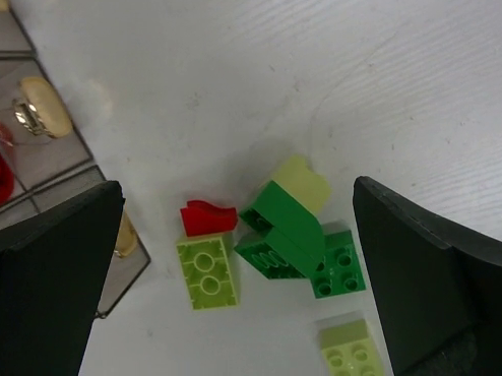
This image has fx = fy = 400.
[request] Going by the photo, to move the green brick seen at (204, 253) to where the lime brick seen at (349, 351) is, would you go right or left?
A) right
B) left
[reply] A
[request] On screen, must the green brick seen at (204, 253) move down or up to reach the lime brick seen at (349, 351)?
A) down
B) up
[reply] A
